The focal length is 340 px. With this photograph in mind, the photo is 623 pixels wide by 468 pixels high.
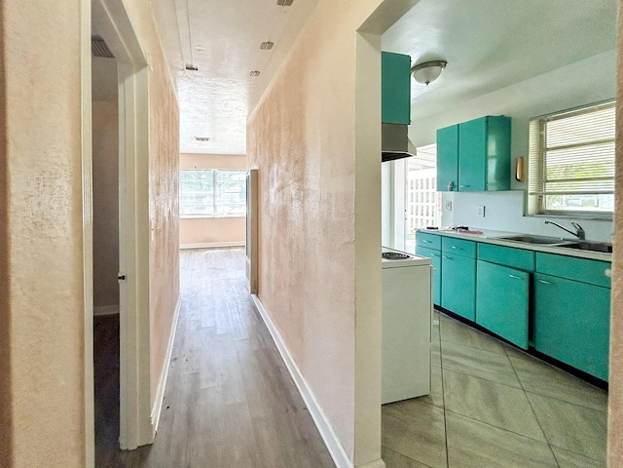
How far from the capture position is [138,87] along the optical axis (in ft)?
5.79

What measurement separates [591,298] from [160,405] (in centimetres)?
294

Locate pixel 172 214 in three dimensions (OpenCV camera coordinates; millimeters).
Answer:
(-1387, -190, 3400)

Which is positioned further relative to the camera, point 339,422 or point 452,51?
point 452,51

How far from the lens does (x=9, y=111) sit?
0.59 m

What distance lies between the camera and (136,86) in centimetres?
176

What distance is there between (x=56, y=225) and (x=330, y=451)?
1649 millimetres

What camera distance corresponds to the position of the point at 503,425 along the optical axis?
6.38ft

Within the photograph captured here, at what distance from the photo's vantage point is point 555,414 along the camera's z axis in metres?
2.04

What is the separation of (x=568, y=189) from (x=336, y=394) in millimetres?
2828

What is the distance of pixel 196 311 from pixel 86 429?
3.20 metres

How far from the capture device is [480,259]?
10.7 feet

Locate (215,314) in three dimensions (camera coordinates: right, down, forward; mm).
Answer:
(-1094, 916, 3879)

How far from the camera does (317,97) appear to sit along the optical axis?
201 cm

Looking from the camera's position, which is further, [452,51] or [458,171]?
[458,171]

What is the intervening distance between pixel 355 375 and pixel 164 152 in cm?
209

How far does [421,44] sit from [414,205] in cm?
360

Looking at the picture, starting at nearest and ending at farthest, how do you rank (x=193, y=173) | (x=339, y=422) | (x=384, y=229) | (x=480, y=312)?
1. (x=339, y=422)
2. (x=480, y=312)
3. (x=384, y=229)
4. (x=193, y=173)

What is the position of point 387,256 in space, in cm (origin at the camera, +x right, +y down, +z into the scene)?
(53, 16, 235)

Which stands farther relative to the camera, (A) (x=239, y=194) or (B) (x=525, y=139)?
(A) (x=239, y=194)

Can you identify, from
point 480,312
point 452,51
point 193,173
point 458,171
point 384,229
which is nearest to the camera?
point 452,51

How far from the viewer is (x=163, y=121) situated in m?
2.51

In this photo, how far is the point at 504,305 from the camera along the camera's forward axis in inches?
117
